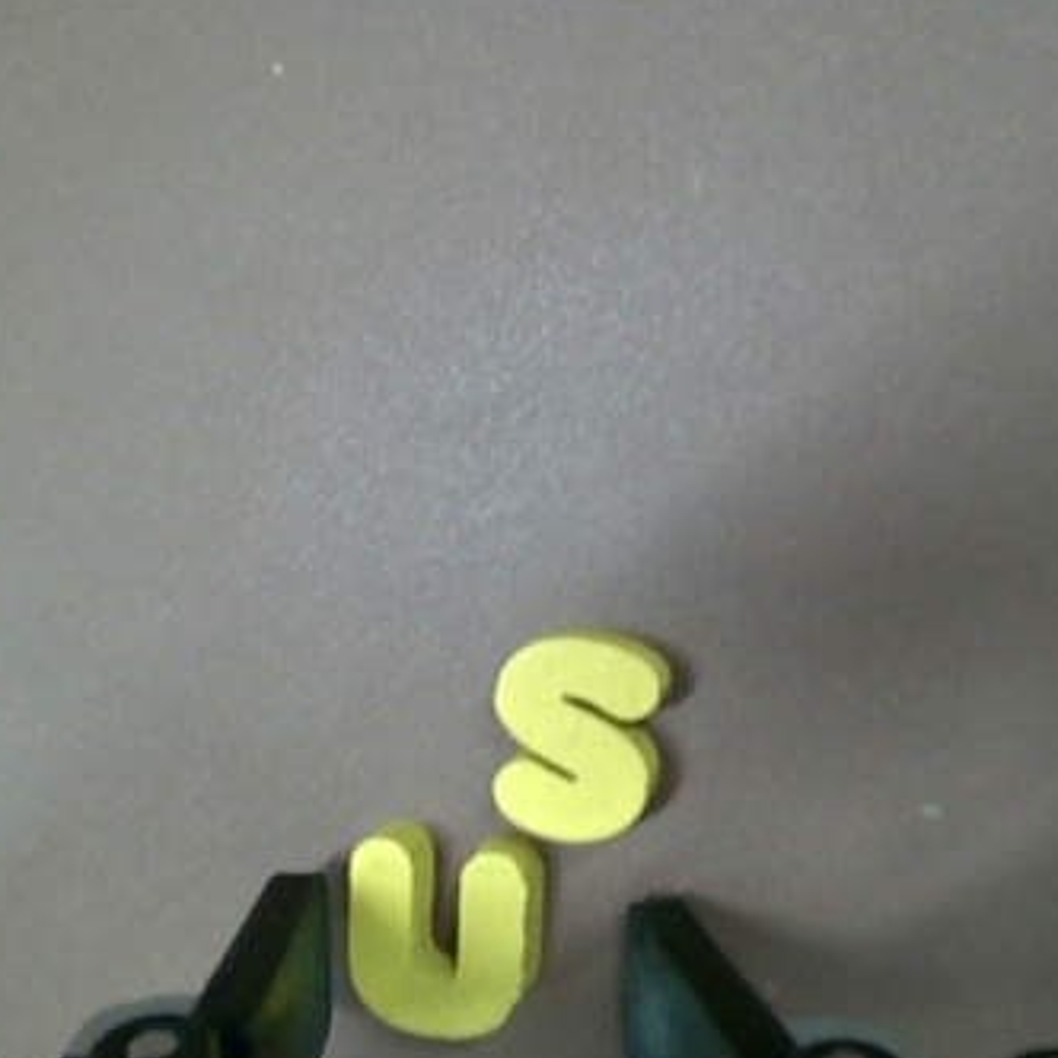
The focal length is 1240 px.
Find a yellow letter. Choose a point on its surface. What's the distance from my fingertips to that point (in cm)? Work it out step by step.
Where the fingertips would meet: at (494, 948), depth ≈ 16.4 cm
Yellow letter: at (422, 989), depth ≈ 15.4 cm
Ahead = object depth − fingertip depth = 15.4 − 16.4 = -1.0 cm
Right of the fingertips ≈ -0.8 cm
Down from the fingertips ≈ 0.2 cm
Total distance = √(ahead² + right² + down²) = √((-1.0)² + (-0.8)² + 0.2²) = 1.3 cm
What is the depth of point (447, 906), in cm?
15.9
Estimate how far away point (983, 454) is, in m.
0.143
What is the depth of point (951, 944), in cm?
14.5
